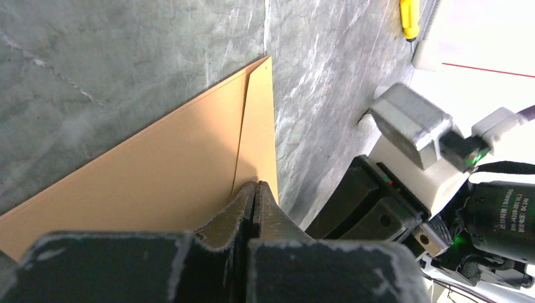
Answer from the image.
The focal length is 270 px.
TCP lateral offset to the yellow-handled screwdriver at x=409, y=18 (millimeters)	right by 171
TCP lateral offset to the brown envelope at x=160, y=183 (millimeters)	left by 31
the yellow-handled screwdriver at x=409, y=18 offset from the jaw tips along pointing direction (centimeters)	24.3
